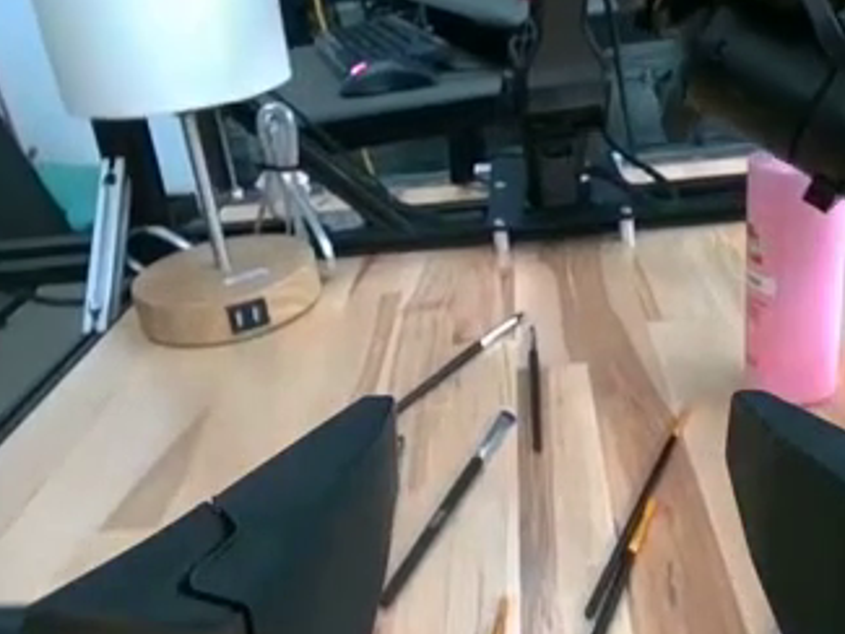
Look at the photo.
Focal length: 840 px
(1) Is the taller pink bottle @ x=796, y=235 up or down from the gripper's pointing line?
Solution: Down
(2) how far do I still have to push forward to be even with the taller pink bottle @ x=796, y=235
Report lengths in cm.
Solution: Around 30.6 cm
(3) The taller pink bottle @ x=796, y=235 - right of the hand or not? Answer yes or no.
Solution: Yes
